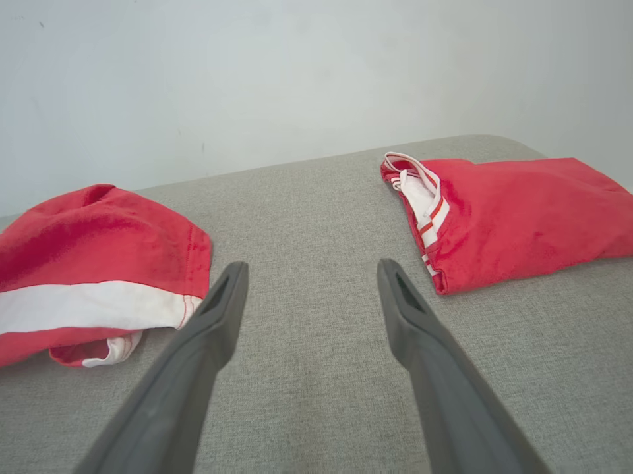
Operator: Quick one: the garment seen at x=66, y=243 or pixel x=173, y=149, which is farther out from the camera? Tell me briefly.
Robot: pixel x=173, y=149
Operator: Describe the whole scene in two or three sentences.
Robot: Two dark gripper fingers reach over a grey, fabric-like surface with a pale wall behind it. A red cloth item with a broad white stripe lies on the left, and another red cloth item with white trim and a pale cord-like loop lies on the right. The area between them is empty.
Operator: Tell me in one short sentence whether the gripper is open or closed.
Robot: The gripper is open.
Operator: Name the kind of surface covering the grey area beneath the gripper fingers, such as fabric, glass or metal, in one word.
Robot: Fabric
